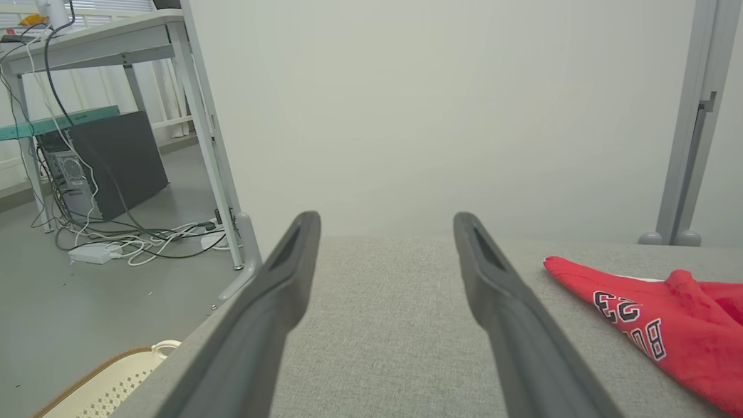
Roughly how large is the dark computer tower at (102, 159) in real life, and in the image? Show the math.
Actual span: about 43.8 cm
Opposite edges: (90, 122), (120, 214)
Span in the image = sqrt((120 - 90)^2 + (214 - 122)^2) = 97 px
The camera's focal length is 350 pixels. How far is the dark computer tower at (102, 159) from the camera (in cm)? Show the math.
Distance = focal length * actual span / span in the image = 350 * 43.8 / 97 = 158.0 cm
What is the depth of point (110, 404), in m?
0.553
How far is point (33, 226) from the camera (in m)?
1.627
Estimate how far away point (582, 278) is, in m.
0.319
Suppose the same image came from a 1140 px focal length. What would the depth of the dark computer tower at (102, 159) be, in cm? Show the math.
Distance = focal length * actual span / span in the image = 1140 * 43.8 / 97 = 514.8 cm
